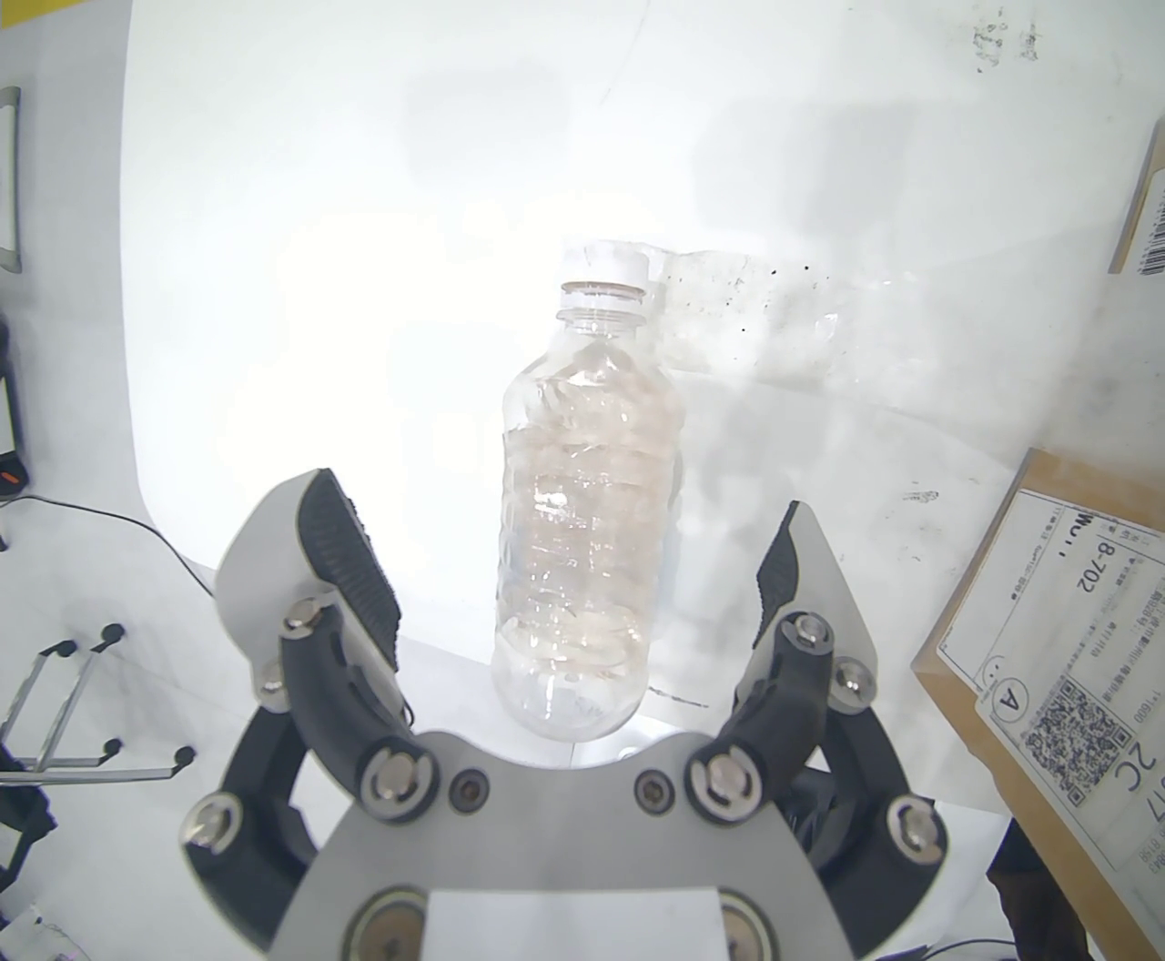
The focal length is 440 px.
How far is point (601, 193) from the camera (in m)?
0.170
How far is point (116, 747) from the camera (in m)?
1.475
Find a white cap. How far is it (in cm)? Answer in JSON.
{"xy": [601, 261], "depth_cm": 13.7}
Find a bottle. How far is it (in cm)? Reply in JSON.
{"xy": [592, 415], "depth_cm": 13.6}
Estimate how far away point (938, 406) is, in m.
0.163
